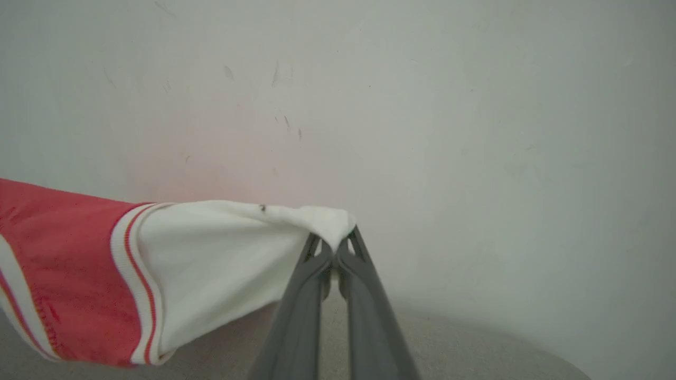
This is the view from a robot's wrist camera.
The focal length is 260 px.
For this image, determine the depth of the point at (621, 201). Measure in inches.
12.0
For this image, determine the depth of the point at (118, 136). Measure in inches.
15.4
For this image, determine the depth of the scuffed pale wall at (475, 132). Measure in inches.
11.8
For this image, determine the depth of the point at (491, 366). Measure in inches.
12.3
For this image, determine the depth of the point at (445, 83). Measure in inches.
11.0
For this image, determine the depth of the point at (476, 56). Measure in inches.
10.3
